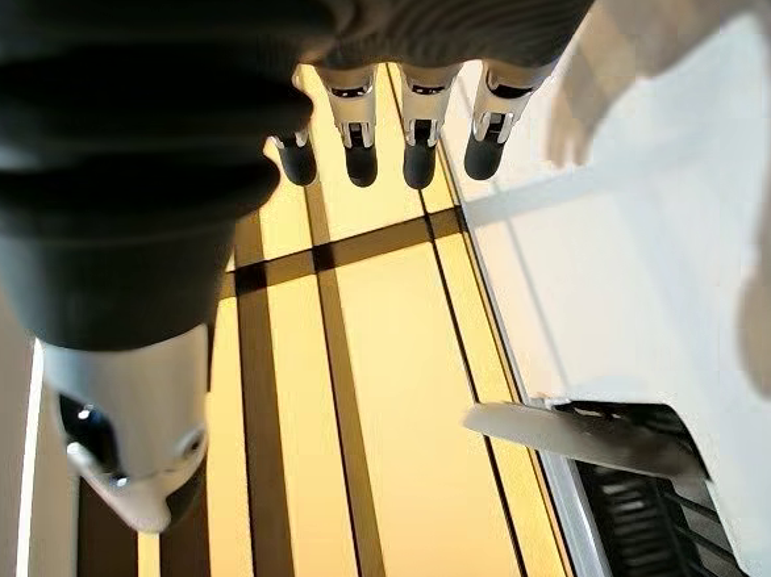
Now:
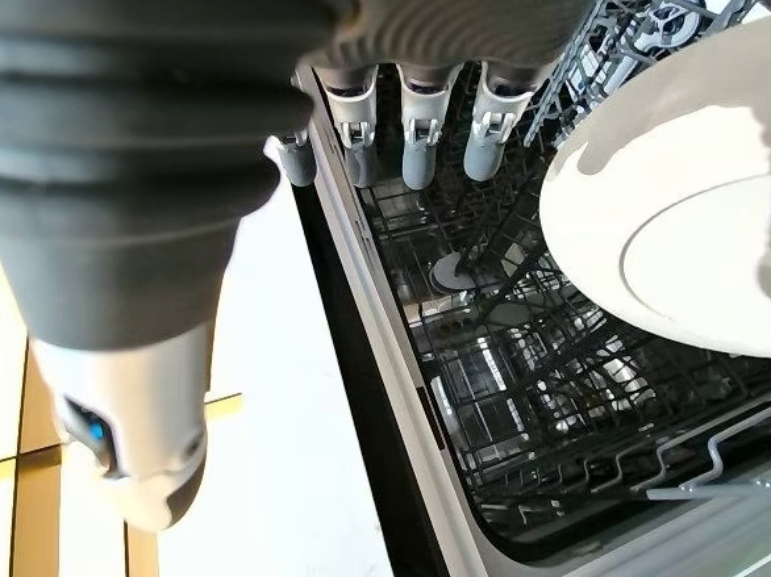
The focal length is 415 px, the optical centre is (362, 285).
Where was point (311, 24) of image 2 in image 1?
on the gripper
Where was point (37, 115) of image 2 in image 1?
moved
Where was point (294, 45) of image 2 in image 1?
on the gripper
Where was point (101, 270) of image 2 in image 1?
moved
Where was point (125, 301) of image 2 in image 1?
on the gripper
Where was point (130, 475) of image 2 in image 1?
on the gripper
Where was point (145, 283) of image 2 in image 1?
on the gripper
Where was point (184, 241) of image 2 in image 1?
on the gripper
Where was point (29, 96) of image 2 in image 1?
moved
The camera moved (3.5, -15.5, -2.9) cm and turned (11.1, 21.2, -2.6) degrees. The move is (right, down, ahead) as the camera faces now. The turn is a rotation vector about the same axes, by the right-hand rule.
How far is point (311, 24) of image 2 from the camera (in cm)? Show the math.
In image 1: it moves with the camera, so can't triangulate
Estimated depth ≈ 6.0 cm
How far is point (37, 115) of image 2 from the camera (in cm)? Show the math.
In image 1: it moved, so can't triangulate
Estimated depth ≈ 4.9 cm
